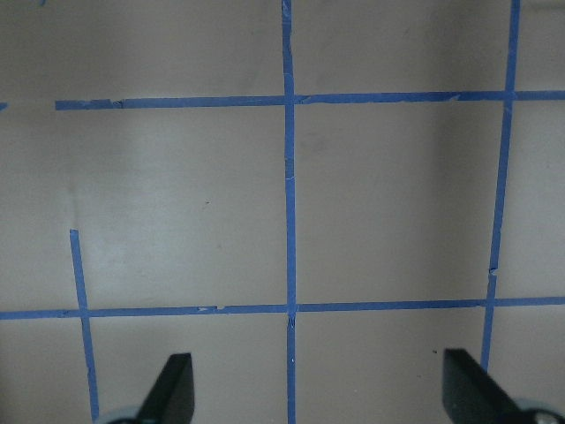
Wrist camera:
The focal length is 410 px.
What's the distance to the surface at column 190, row 322 from the camera position?
19.3 inches.
8 inches — is the surface at column 229, row 251 closer than that to the camera? Write 1 for yes and 0 for no.
0
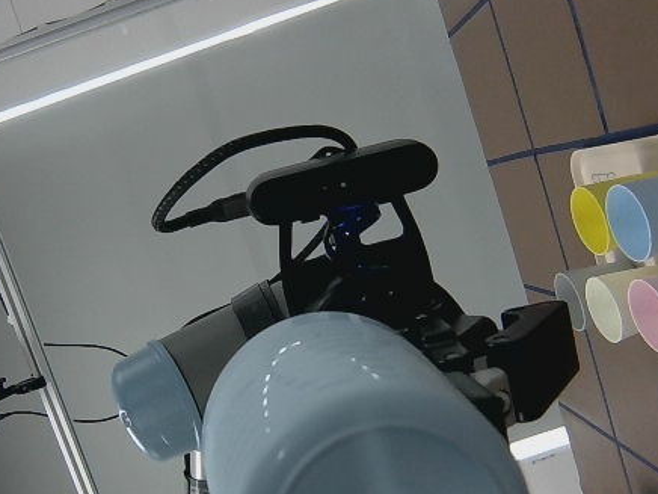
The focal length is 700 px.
What's the distance to the surface at column 181, row 98 from the camera position?
92.5 inches.
3 inches — is the surface at column 325, row 384 closer than that to the camera? Write 1 for yes and 0 for no.
0
